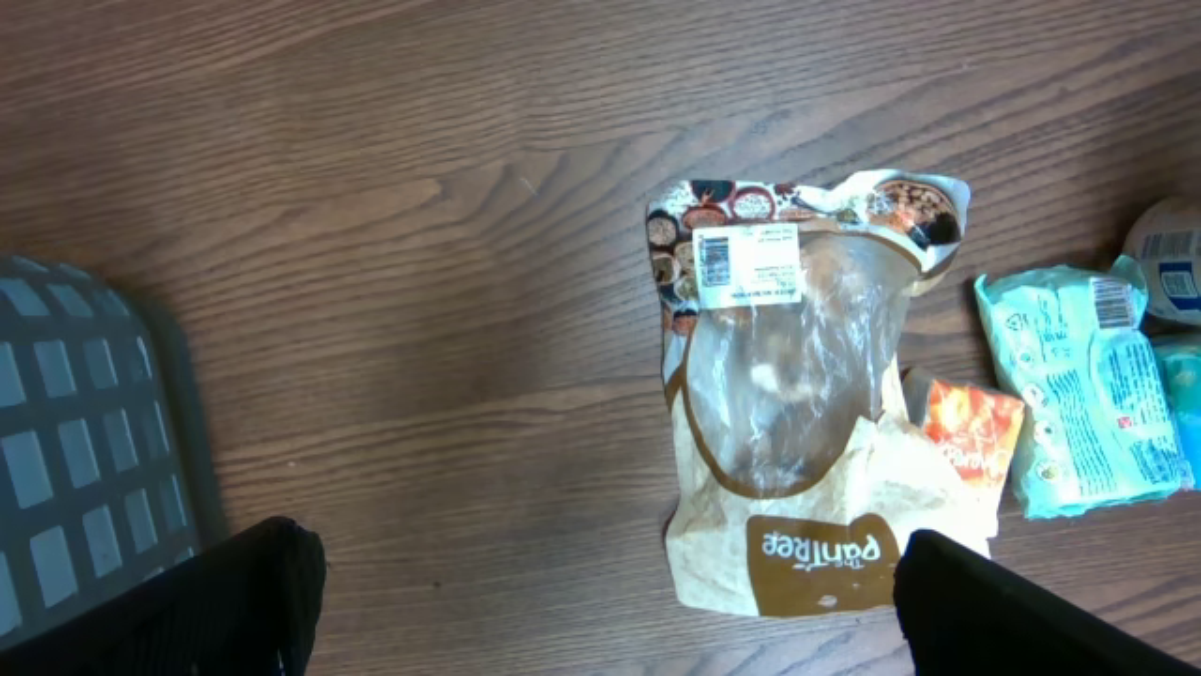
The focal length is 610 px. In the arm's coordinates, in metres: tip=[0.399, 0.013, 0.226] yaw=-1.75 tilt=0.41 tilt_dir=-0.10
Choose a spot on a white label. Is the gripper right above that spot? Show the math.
White label: at (747, 254)
Where the gripper would land: (614, 381)
Error right in the image ≈ 0.062 m
Error up in the image ≈ 0.065 m
Image right, in the arm's axes = (cos(yaw), sin(yaw)) = (cos(-1.75), sin(-1.75)) = (-0.178, -0.984)
Image up, in the arm's axes = (-sin(yaw), cos(yaw)) = (0.984, -0.178)
Move = error right * image right + error up * image up = 0.062 * (-0.178, -0.984) + 0.065 * (0.984, -0.178) = (0.053, -0.073) m
New position = tip + move = (0.399, 0.013) + (0.053, -0.073) = (0.452, -0.060) m
Length of the move = sqrt(0.053^2 + (-0.073)^2) = 0.090 m
Lined up (within 0.02 m)? 0.090 >= 0.02, so no
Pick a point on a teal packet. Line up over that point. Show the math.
Teal packet: at (1098, 459)
Where the gripper would land: (614, 381)
Error right in the image ≈ 0.233 m
Error up in the image ≈ -0.031 m
Image right, in the arm's axes = (cos(yaw), sin(yaw)) = (cos(-1.75), sin(-1.75)) = (-0.178, -0.984)
Image up, in the arm's axes = (-sin(yaw), cos(yaw)) = (0.984, -0.178)
Move = error right * image right + error up * image up = 0.233 * (-0.178, -0.984) + (-0.031) * (0.984, -0.178) = (-0.072, -0.224) m
New position = tip + move = (0.399, 0.013) + (-0.072, -0.224) = (0.327, -0.211) m
Length of the move = sqrt((-0.072)^2 + (-0.224)^2) = 0.235 m
Lined up before moving (within 0.02 m)? 0.235 >= 0.02, so no
